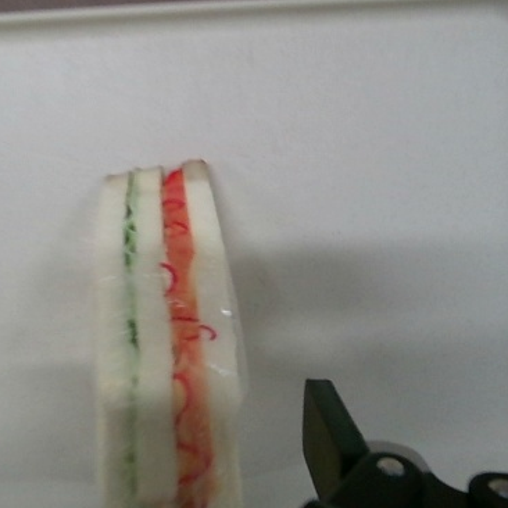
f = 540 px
1. In this wrist-cam shot, is the tray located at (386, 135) on the left or the right side of the fingers?
right
2. how far forward along the approach axis is the tray relative to the finger tips
Give it in mm. Leave out the unit.
93
3. What's the image-vertical offset of the tray from the gripper's line in the wrist camera in mm? Leave out the unit. Positive means up.
+74
